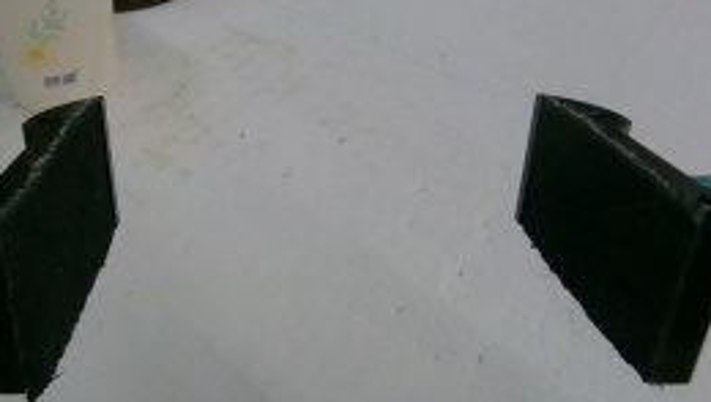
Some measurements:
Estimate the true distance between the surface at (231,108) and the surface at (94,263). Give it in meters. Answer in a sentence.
The 3D distance between the surface at (231,108) and the surface at (94,263) comes to 0.185 m.
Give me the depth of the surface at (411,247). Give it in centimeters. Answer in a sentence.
The estimated depth of the surface at (411,247) from the camera is 22.7 cm.
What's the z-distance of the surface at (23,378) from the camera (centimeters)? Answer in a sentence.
Along the camera's viewing axis, the surface at (23,378) is 7.3 cm out.
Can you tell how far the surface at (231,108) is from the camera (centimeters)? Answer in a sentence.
The z-distance from the camera to the surface at (231,108) is 27.5 cm.
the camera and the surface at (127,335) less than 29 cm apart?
yes
